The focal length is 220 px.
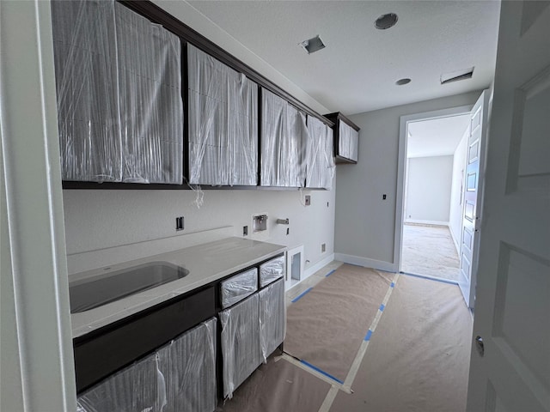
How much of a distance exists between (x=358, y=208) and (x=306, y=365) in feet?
8.50

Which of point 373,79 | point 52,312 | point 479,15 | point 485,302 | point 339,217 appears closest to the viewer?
point 52,312

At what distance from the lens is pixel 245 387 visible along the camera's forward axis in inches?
57.6

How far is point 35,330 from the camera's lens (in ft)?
1.03

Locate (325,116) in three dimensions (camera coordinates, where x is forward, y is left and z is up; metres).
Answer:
(3.01, -0.67, 1.20)

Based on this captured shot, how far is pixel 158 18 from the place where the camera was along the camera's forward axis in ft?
3.57

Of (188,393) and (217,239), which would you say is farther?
(217,239)

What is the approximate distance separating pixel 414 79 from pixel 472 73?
0.53 metres

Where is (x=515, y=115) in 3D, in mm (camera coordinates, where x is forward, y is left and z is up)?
(606, -649, 245)

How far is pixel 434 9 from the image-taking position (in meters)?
1.51

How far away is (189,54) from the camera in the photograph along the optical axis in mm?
1211

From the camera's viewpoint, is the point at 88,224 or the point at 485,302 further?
the point at 88,224

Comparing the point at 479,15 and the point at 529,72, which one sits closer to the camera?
the point at 529,72

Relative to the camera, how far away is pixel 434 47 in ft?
6.23

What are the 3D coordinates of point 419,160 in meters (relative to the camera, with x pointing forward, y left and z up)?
(8.16, -5.27, 1.67)

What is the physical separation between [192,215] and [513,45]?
1.71 meters

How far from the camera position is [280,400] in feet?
4.52

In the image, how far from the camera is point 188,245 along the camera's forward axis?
162 centimetres

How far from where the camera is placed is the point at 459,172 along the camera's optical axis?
5.59m

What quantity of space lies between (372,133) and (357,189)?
2.92 feet

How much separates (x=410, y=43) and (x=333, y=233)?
276cm

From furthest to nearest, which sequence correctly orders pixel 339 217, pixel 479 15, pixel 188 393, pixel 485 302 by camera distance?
pixel 339 217 → pixel 479 15 → pixel 188 393 → pixel 485 302

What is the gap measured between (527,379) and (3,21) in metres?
1.11
